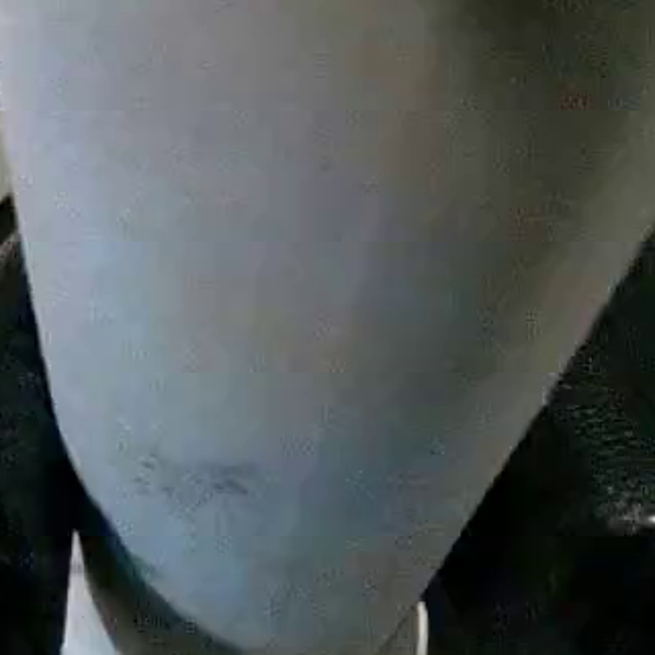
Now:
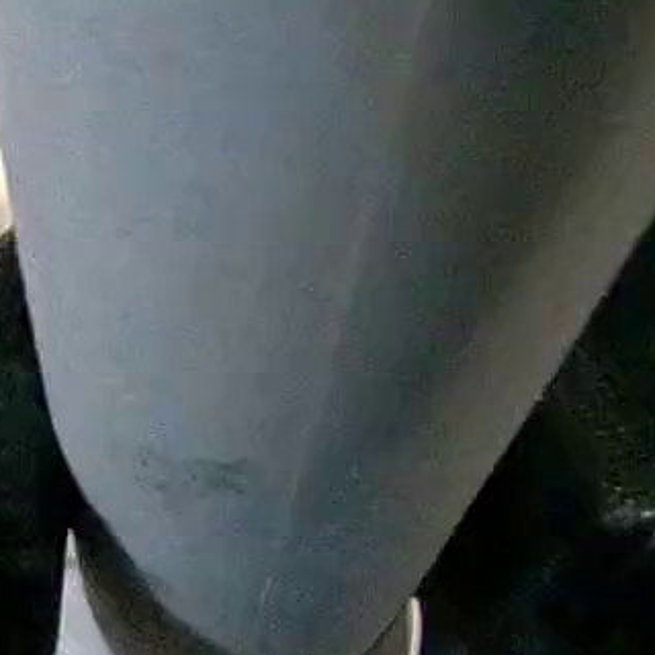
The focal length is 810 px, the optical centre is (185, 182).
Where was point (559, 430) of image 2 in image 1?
on the gripper
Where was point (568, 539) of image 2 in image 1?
on the gripper
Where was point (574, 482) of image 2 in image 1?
on the gripper
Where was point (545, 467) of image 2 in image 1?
on the gripper
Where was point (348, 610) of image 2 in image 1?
on the gripper
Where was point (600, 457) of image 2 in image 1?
on the gripper
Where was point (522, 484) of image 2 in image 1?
on the gripper
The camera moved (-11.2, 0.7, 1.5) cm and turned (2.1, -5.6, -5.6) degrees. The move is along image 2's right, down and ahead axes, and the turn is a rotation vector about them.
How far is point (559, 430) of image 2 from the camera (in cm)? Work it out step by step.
Same point in image 1: it moves with the camera, so can't triangulate
Depth by eye ≈ 7.5 cm
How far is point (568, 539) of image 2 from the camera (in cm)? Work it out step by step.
Same point in image 1: it moves with the camera, so can't triangulate
Depth by eye ≈ 7.0 cm
